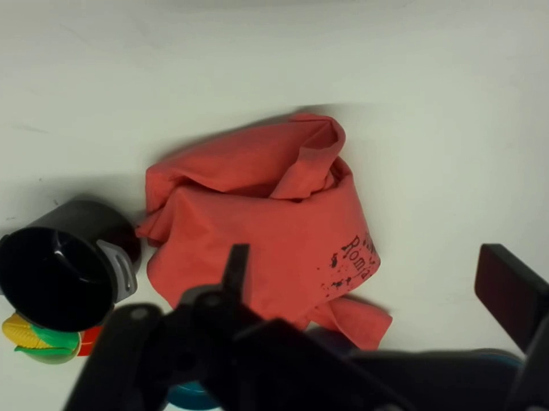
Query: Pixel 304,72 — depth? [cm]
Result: 38.8 cm.
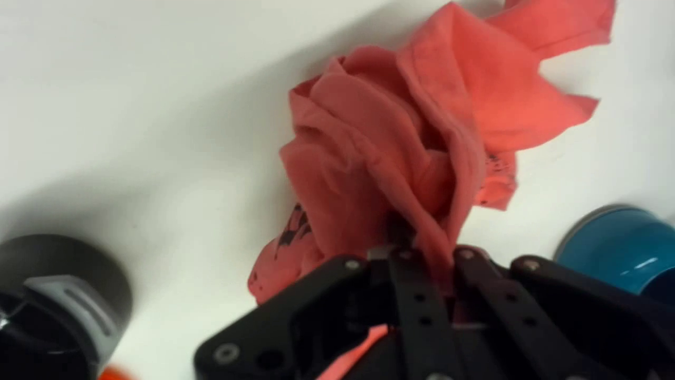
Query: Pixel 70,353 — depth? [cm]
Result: 28.5 cm.
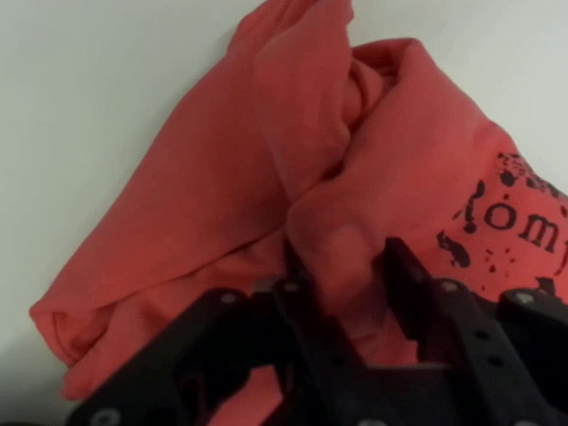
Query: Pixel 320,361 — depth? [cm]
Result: 8.9 cm.
